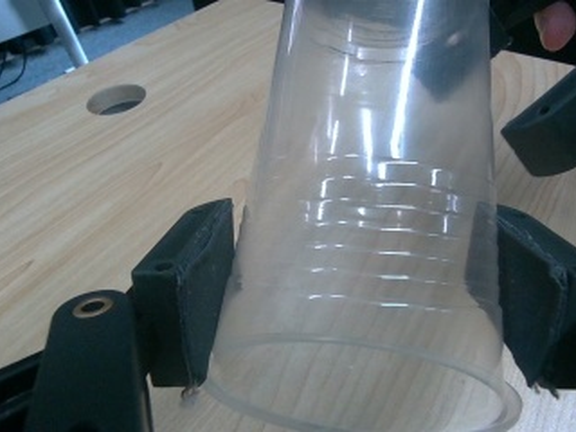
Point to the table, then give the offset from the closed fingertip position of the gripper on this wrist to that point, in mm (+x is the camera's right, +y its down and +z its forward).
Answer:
(116, 99), offset (-176, -113, 257)

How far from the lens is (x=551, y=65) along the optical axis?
33.6 centimetres

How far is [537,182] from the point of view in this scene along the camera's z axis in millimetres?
238

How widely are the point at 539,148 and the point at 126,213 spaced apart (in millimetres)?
225

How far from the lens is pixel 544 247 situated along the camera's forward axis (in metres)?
0.06

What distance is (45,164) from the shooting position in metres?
0.29

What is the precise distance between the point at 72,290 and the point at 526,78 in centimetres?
37.6

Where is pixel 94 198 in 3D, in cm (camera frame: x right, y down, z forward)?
(-12.6, -1.1, 26.3)

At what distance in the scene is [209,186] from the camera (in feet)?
0.86

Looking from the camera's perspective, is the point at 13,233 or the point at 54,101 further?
the point at 54,101

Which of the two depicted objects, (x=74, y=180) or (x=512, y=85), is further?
(x=512, y=85)

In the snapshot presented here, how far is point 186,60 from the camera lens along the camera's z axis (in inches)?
15.38

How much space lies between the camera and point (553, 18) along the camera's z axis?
5.89 inches

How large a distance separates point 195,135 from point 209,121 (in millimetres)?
20

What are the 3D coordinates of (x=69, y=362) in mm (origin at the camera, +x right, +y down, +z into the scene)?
(-31, 21, 58)

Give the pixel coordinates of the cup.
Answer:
(386, 224)

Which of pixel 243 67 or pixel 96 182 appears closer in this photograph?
pixel 96 182

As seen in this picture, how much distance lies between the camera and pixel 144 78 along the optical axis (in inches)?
14.64

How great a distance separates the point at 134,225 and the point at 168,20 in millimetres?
2098
